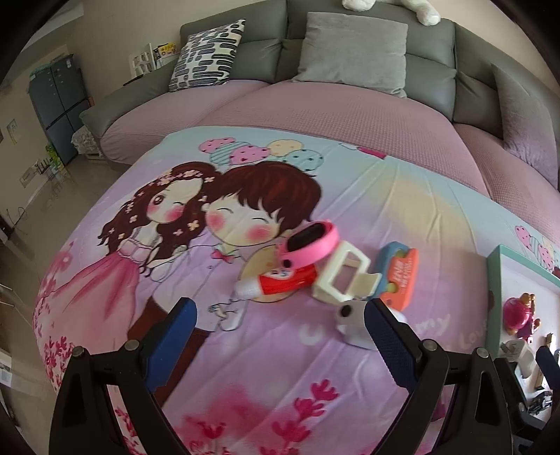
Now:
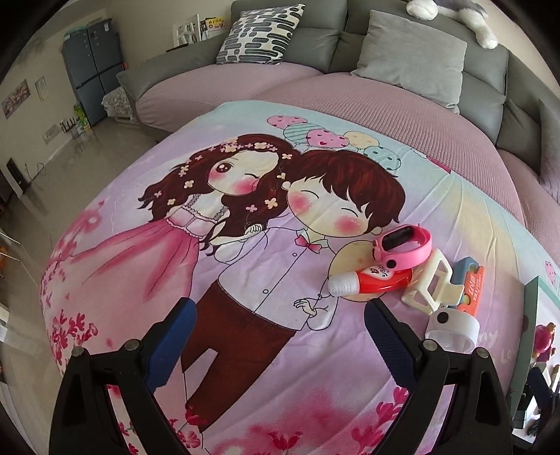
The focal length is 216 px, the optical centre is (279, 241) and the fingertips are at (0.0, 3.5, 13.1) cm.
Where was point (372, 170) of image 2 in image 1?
[288, 176]
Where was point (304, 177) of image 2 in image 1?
[221, 196]
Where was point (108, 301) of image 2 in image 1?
[80, 324]
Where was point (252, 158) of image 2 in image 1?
[181, 187]
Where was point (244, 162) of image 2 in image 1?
[174, 192]
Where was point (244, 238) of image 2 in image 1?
[172, 258]
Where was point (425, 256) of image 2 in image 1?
[327, 250]
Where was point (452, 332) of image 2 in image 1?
[358, 325]
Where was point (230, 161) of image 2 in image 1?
[164, 193]
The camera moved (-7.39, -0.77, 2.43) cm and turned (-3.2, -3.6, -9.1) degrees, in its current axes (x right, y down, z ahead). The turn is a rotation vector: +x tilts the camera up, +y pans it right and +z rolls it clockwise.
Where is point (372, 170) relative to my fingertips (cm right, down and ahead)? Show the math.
Match in image 1: (288, 176)
Lens distortion: too large to triangulate
Depth by eye: about 24.5 cm
Right of the camera: about 11.9 cm
Down from the camera: about -8.9 cm
Offset = (right, down, depth) - fingertips = (11.9, -8.9, 24.5) - (0.0, 3.5, 13.1) = (11.9, -12.4, 11.4) cm
If I closed now, would that point be between the fingertips? no
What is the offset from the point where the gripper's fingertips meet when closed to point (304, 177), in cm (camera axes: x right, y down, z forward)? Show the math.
Match in image 1: (221, 196)
Lens distortion: small
Without the rotation = (221, 196) rotated by (3.2, 3.6, 9.1) degrees = (243, 176)
Parallax in x = 243 - 304 = -61 px
Pixels from centre = 243 - 279 = -36 px
Depth = (focal length * move right - pixels from centre * move ahead) / parallax = (216 * (-7.39) - (-36) * 2.43) / (-61) = (-1596.24 - (-87.48)) / (-61) = -1508.76 / (-61) = 24.7 cm
Right of the camera: about 3.0 cm
Down from the camera: about -7.6 cm
Offset = (right, down, depth) - fingertips = (3.0, -7.6, 24.7) - (0.0, 3.5, 13.1) = (3.0, -11.1, 11.6) cm
If I closed now, would that point be between the fingertips? no
